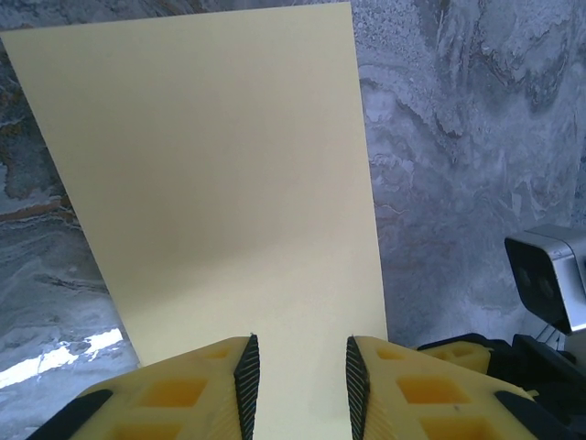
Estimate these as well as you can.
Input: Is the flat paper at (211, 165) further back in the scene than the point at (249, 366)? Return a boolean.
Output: true
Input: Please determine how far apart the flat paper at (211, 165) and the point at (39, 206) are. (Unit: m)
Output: 0.051 metres
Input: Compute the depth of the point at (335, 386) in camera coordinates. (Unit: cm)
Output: 19.4 centimetres
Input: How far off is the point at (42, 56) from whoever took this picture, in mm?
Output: 90 millimetres
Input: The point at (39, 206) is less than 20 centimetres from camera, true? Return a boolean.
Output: true
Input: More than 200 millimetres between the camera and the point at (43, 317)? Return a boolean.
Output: false
